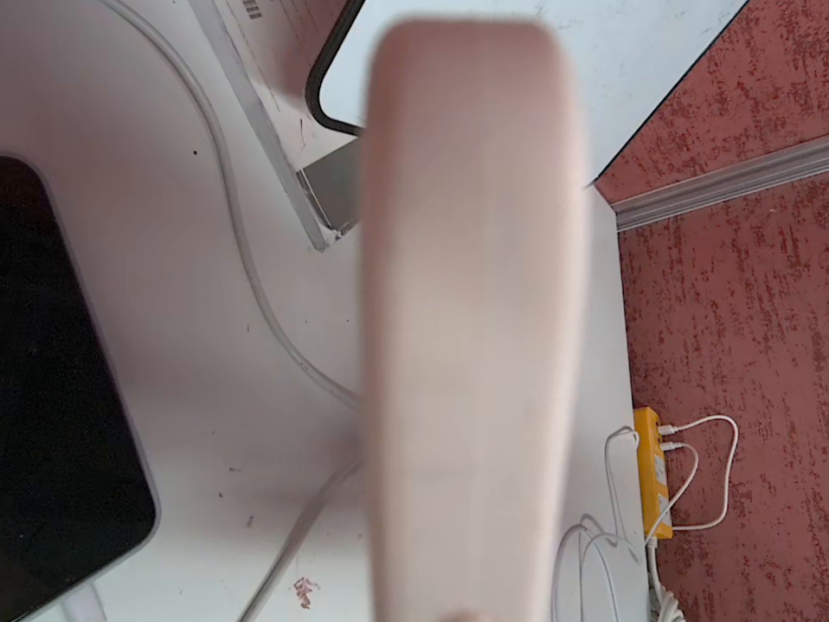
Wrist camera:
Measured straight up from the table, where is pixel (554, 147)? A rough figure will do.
roughly 9 in

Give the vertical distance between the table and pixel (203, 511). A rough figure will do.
roughly 0 in

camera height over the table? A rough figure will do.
roughly 10 in

